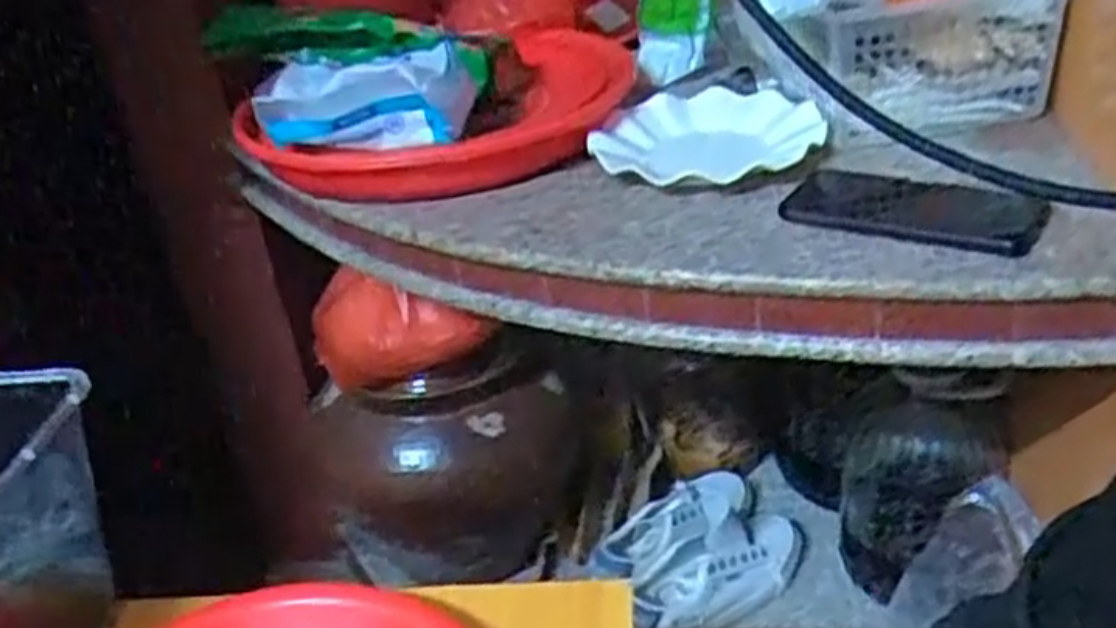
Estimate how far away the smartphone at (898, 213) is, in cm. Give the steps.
Edges: (793, 190), (1042, 230)
Real size across the line of sight ≈ 17.5 cm
Apparent size = sqrt((1042 - 793)^2 + (230 - 190)^2) = 252 px
Focal length ≈ 1030 px
Depth = focal length * real size / apparent size = 1030 * 17.5 / 252 = 71.5 cm
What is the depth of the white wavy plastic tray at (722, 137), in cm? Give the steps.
Edges: (586, 138), (827, 132)
Real size across the line of sight ≈ 19.7 cm
Apparent size = sqrt((827 - 586)^2 + (138 - 132)^2) = 241 px
Depth = focal length * real size / apparent size = 1030 * 19.7 / 241 = 84.2 cm
